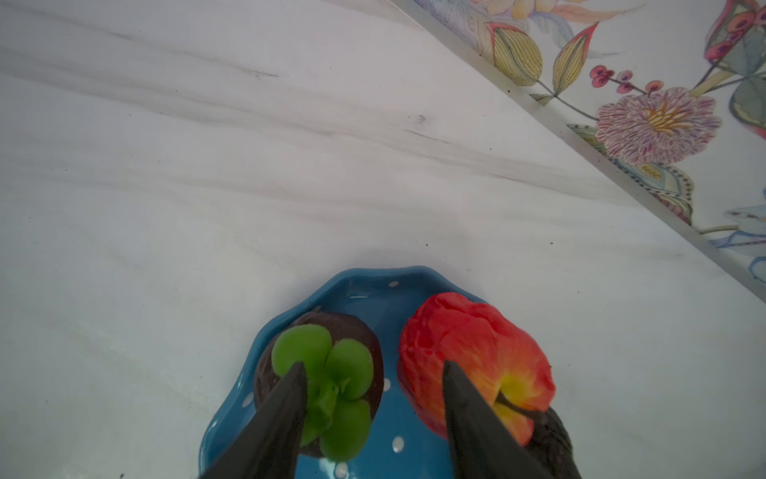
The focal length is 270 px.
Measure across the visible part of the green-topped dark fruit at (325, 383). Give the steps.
True size ≈ 5.7 cm
Edge pixels: (256, 367), (380, 397)
Size in the image = √((380 - 256)² + (397 - 367)²) = 128 px
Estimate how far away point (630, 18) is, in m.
0.204
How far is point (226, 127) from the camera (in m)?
0.179
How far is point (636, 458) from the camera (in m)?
0.212
